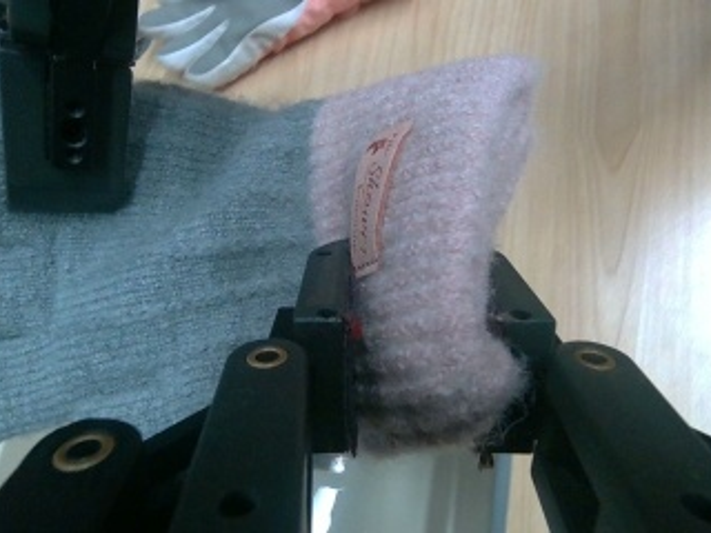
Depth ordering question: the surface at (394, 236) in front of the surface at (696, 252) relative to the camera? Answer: Yes.
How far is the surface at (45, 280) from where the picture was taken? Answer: 0.121 metres.
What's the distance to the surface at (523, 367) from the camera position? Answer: 0.075 metres.
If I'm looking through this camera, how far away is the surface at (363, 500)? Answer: 0.240 metres.
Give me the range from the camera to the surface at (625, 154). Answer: 0.259 metres.
